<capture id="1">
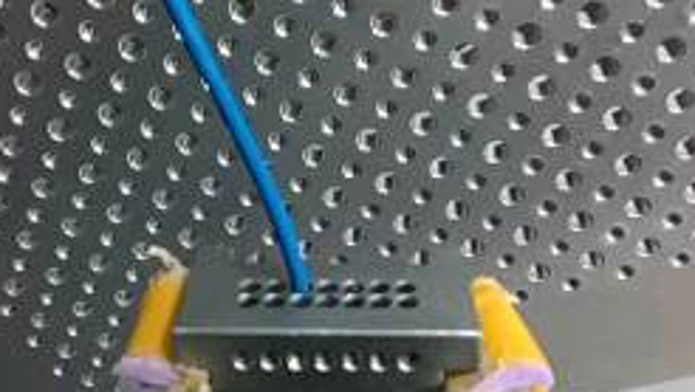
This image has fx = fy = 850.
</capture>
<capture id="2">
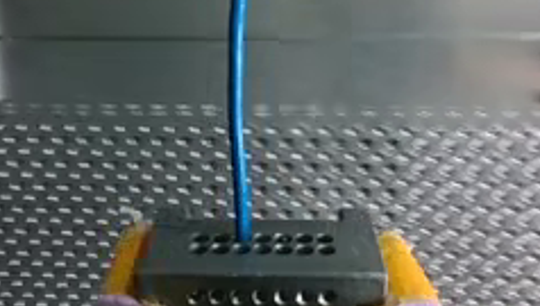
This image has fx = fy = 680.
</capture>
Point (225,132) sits 0.522 metres from the camera.
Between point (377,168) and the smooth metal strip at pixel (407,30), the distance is 0.106 metres.
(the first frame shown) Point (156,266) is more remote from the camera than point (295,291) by 0.214 metres.
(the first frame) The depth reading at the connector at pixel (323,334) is 0.111 metres.
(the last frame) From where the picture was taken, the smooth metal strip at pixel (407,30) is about 0.483 metres away.
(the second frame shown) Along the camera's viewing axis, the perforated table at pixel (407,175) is 0.519 metres out.
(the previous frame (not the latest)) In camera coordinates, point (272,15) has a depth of 0.266 metres.
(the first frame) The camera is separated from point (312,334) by 0.111 metres.
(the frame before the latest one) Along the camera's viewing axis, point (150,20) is 0.268 metres out.
